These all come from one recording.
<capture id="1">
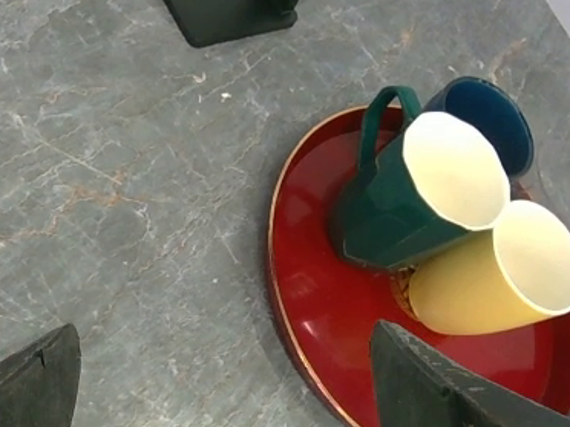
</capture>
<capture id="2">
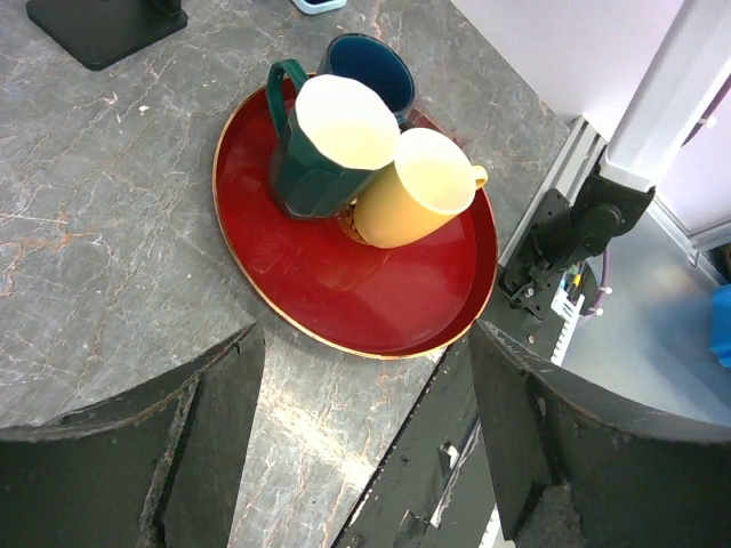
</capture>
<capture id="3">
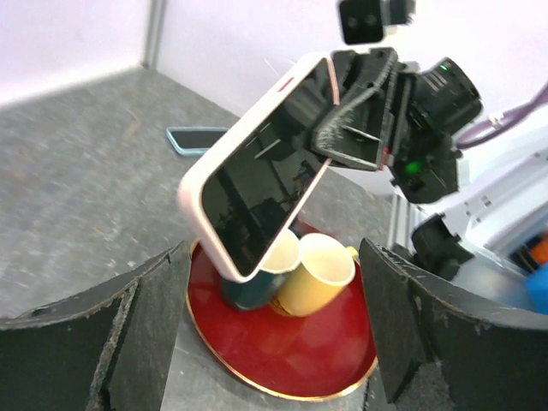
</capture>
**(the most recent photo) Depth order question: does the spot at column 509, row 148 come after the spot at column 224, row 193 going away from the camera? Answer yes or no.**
yes

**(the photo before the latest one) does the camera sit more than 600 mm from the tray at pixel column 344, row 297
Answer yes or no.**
no

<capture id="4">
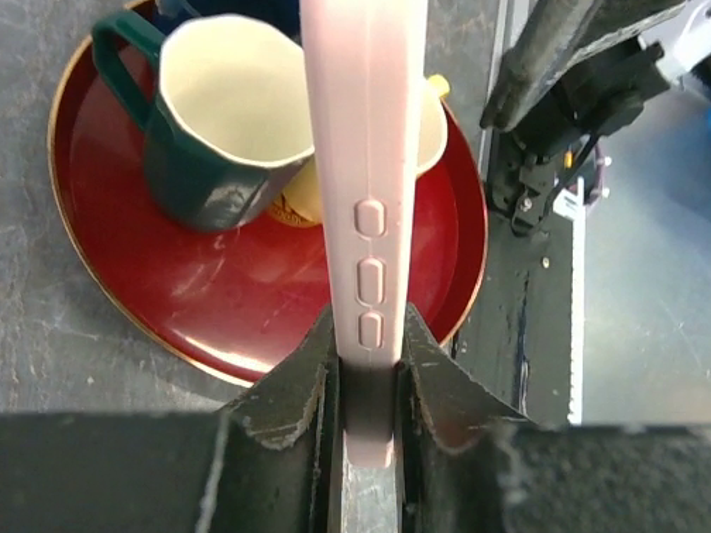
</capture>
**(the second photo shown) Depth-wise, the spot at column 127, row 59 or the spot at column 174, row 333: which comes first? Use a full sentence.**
Weighing the spot at column 127, row 59 against the spot at column 174, row 333 for camera distance, the nearer is the spot at column 174, row 333.

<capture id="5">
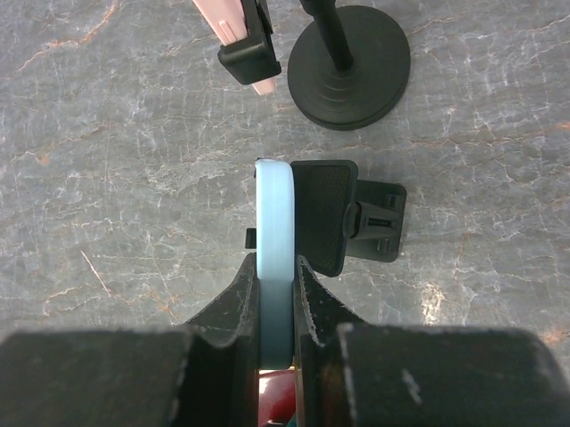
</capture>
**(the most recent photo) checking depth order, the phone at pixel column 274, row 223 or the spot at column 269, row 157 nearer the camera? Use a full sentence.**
For the phone at pixel column 274, row 223 versus the spot at column 269, row 157, closer to the camera is the phone at pixel column 274, row 223.

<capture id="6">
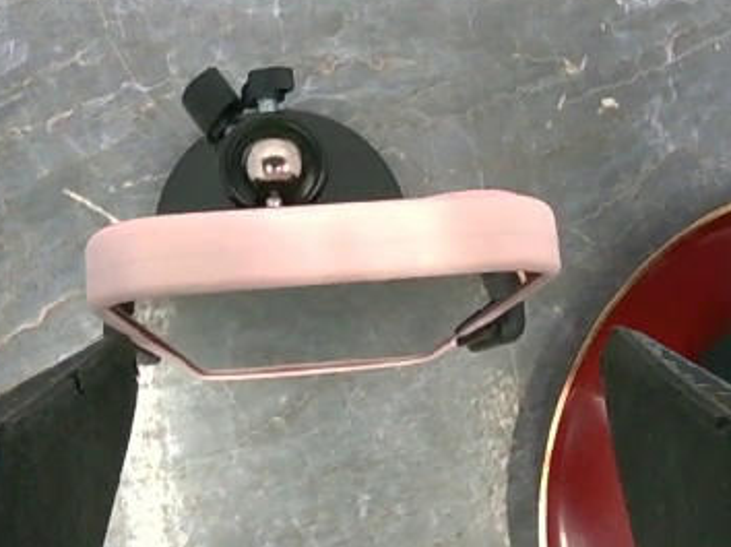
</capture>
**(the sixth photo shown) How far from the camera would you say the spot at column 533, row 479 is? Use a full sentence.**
The image puts the spot at column 533, row 479 at a depth of 369 mm.

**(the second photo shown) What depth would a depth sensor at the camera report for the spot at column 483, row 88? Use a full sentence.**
From the lens, the spot at column 483, row 88 is about 628 mm away.

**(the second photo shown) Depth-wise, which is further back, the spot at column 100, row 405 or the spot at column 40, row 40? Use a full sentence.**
Out of the spot at column 100, row 405 and the spot at column 40, row 40, the one further from the camera is the spot at column 40, row 40.

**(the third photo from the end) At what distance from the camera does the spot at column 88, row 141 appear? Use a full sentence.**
From the lens, the spot at column 88, row 141 is about 330 mm away.

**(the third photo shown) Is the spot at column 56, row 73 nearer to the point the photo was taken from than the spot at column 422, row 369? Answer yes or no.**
no

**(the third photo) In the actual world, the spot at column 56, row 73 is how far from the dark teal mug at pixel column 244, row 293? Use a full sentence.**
The distance separating the spot at column 56, row 73 and the dark teal mug at pixel column 244, row 293 is roughly 588 mm.

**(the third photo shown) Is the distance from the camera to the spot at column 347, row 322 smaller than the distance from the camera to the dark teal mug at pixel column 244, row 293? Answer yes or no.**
no

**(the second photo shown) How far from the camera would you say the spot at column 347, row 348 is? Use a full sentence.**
The distance from the camera to the spot at column 347, row 348 is 366 mm.

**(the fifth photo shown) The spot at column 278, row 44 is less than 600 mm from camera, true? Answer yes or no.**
yes

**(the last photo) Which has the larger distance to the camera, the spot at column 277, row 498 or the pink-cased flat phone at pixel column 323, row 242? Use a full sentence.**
Comparing the spot at column 277, row 498 with the pink-cased flat phone at pixel column 323, row 242, the object at greater depth is the spot at column 277, row 498.

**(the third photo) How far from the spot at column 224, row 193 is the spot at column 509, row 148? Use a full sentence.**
The spot at column 224, row 193 lies at a distance from the spot at column 509, row 148 of about 370 mm.

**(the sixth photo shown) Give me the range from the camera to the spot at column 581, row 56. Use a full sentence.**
Measured from the camera, the spot at column 581, row 56 is 384 mm away.

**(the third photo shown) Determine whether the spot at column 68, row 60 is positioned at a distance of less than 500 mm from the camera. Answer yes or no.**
no

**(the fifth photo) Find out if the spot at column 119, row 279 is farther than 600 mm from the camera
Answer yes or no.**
no

